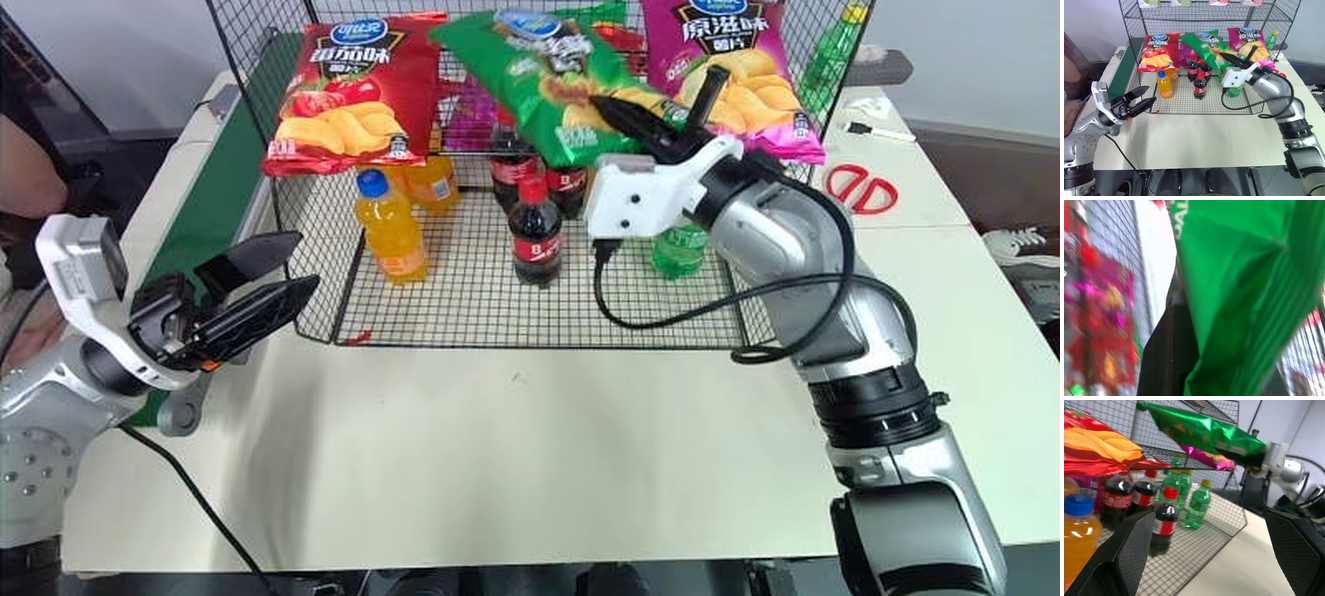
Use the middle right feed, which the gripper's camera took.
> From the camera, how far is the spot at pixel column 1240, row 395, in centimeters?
6
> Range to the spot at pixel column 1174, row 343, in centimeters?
6
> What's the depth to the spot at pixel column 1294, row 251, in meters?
0.06
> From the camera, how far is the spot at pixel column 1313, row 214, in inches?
2
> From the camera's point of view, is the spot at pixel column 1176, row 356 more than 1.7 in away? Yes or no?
Yes.
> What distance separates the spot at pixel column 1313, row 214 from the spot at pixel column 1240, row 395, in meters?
0.05
